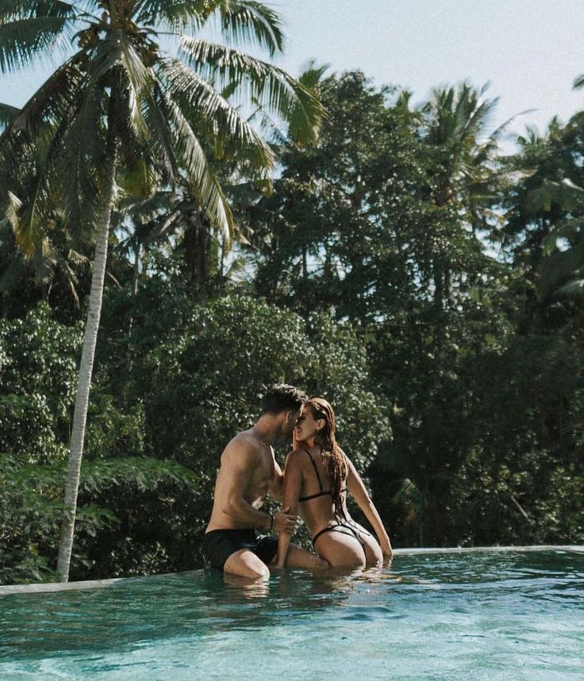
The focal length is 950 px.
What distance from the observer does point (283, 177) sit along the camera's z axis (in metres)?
28.1

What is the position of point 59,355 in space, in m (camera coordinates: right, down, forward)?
(-4.08, 0.26, 16.64)

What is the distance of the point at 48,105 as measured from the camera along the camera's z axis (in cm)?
1331

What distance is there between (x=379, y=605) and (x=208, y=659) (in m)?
1.82

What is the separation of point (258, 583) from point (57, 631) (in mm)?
2083

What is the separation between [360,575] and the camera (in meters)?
7.15

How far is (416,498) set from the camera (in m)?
26.0

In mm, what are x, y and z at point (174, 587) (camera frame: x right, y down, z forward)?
(-857, 1802, 6914)

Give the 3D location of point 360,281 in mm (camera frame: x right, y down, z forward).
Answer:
(1944, -1685, 26906)

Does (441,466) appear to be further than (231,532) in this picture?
Yes

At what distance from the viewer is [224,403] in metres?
18.8

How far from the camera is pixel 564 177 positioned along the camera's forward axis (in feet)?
98.0

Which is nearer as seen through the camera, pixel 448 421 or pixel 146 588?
pixel 146 588

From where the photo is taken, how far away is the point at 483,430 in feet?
86.9

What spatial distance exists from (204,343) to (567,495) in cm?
1223

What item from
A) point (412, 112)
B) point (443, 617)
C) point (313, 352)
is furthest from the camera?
point (412, 112)

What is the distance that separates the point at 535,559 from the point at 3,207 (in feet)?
37.8

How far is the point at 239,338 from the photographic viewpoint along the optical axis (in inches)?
735

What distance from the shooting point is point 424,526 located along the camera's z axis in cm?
2695

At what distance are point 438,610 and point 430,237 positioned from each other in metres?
21.7

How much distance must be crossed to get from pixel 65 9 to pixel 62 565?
307 inches

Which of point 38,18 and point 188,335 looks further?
point 188,335

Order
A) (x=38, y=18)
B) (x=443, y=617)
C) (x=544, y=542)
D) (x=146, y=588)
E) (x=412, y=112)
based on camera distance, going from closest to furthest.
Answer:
(x=443, y=617) → (x=146, y=588) → (x=38, y=18) → (x=544, y=542) → (x=412, y=112)
